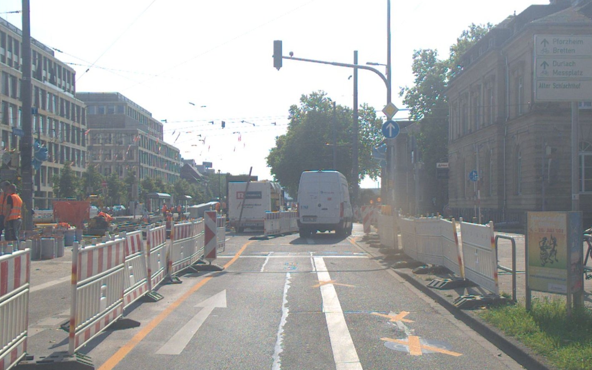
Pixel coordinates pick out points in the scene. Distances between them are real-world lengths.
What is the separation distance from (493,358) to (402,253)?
11261 mm

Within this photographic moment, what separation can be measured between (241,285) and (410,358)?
19.4 feet

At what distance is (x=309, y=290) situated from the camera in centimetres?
1130

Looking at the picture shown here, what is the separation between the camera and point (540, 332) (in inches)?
270

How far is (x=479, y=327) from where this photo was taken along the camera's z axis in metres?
8.15

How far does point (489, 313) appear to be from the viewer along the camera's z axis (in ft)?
26.5

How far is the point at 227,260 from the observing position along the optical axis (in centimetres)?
1708

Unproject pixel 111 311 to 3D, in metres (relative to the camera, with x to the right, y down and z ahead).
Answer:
(-2.04, 1.34, 7.50)

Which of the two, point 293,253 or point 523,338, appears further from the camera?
point 293,253

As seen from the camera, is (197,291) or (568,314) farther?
(197,291)

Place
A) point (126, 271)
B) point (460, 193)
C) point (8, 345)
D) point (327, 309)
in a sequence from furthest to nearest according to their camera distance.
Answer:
1. point (460, 193)
2. point (327, 309)
3. point (126, 271)
4. point (8, 345)

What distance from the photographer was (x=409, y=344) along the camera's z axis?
7.13 metres

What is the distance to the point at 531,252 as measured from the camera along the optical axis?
7955 millimetres

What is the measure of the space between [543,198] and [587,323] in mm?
28151

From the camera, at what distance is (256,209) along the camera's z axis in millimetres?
33235

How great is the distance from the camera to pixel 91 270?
260 inches

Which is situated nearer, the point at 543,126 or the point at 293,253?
the point at 293,253

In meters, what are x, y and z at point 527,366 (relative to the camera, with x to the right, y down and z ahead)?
(2.16, 1.62, 6.19)

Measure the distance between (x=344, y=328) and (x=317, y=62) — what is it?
50.2ft

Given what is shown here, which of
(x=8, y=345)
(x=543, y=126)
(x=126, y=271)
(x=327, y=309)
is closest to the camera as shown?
(x=8, y=345)

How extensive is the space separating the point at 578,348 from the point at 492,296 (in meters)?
3.11

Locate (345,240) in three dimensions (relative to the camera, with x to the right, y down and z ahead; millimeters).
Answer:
(1858, 1965, 24966)

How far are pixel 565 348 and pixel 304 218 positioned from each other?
828 inches
